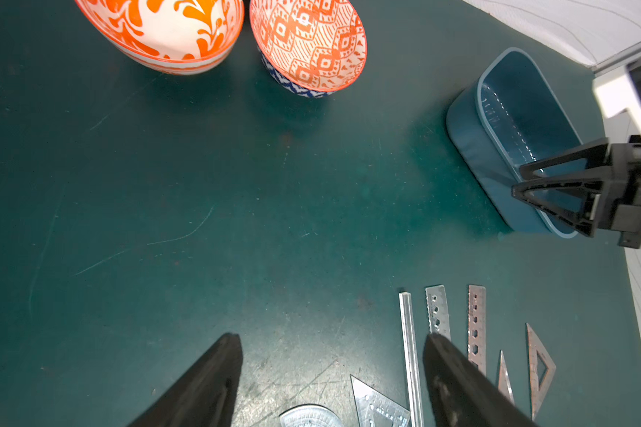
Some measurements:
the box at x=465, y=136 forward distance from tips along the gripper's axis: 11.1 inches
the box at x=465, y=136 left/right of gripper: right
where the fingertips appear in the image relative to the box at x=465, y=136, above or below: below
